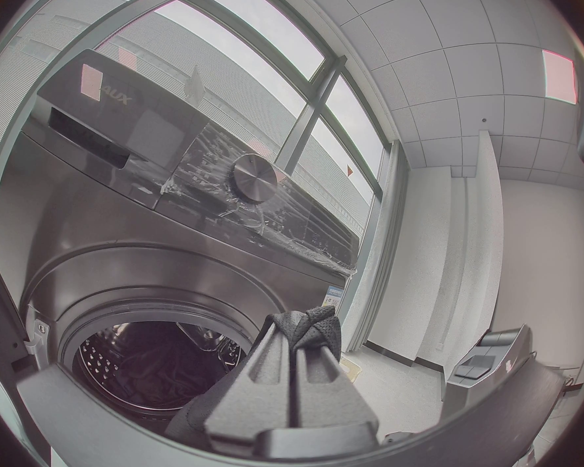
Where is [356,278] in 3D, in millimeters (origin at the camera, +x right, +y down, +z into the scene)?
(726, 513, 1828)

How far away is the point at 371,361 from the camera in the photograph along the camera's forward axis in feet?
5.00

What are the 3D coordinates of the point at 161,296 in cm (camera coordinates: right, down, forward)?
(-14.2, 7.0, 15.2)

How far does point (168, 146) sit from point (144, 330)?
0.48 meters

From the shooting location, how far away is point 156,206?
5.26 inches

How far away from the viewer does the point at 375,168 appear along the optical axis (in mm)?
2043

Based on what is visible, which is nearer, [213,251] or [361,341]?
[213,251]

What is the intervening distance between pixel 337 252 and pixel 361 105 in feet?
7.04

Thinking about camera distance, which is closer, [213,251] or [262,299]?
[213,251]

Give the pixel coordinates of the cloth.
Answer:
(309, 326)

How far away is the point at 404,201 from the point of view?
2.30 metres

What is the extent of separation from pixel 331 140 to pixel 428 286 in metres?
2.09

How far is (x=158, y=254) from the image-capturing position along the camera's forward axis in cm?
14.4

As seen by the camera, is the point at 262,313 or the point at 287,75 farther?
the point at 287,75

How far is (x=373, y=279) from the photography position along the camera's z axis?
1738 millimetres

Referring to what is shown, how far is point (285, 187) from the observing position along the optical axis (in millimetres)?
230

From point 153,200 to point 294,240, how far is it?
0.575 ft

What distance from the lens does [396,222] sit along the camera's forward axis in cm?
209.5
